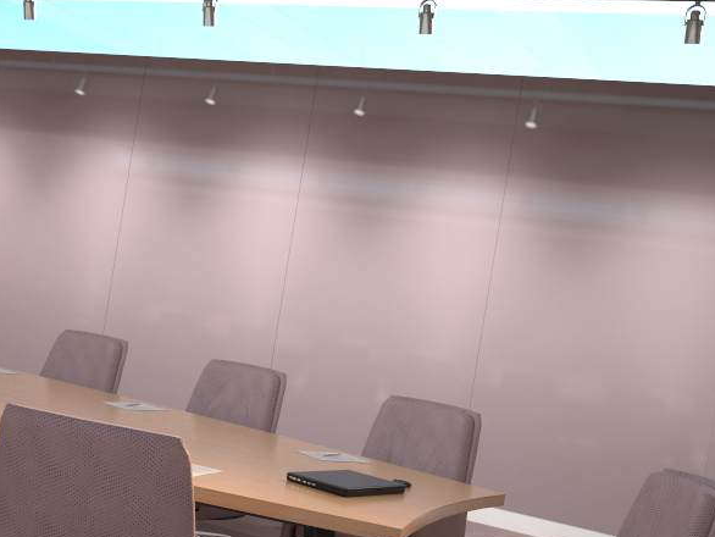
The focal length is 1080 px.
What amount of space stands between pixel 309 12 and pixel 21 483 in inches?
259

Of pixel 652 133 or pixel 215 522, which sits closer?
pixel 215 522

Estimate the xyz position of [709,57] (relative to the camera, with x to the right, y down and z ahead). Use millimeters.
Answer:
(2323, -1388, 7328)

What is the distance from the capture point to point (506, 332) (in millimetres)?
7337

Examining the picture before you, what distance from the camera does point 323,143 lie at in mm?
8021

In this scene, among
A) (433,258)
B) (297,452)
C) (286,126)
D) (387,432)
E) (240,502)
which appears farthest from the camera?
(286,126)

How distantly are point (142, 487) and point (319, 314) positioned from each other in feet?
18.1

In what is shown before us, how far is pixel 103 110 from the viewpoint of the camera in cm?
885

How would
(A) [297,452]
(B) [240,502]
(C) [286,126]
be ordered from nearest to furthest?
1. (B) [240,502]
2. (A) [297,452]
3. (C) [286,126]

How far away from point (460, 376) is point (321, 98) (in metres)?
2.31

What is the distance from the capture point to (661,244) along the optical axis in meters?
7.00

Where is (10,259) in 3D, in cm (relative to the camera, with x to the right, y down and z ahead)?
(-295, -8, 909)

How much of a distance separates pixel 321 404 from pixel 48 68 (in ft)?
12.4

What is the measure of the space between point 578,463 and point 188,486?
5046 mm

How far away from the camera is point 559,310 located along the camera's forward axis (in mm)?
7213

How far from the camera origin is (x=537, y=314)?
23.9ft

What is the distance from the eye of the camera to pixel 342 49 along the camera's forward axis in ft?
27.6

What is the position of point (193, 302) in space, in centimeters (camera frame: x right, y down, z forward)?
(-127, 26, 834)

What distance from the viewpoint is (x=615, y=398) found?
23.0 ft

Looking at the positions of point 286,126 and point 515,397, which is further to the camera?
point 286,126

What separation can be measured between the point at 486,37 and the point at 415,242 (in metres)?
1.60

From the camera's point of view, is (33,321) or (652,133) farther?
(33,321)

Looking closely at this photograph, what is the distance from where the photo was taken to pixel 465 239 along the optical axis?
7520 millimetres
